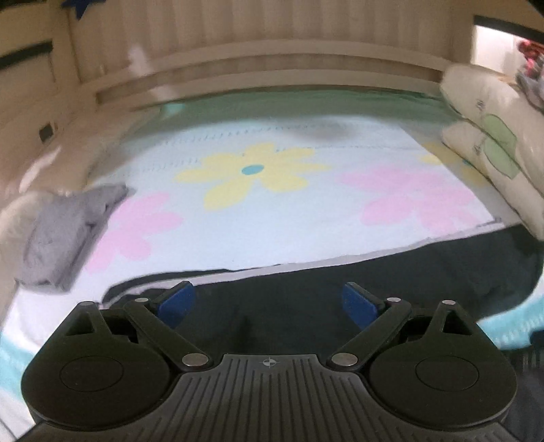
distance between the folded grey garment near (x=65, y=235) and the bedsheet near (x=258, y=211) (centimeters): 39.6
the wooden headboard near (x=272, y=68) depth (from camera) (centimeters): 92.4
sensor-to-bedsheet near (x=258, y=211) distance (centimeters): 45.0
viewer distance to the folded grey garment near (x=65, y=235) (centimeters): 38.7
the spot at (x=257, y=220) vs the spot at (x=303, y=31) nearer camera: spot at (x=257, y=220)
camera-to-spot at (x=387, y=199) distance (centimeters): 44.7
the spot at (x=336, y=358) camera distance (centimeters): 6.2
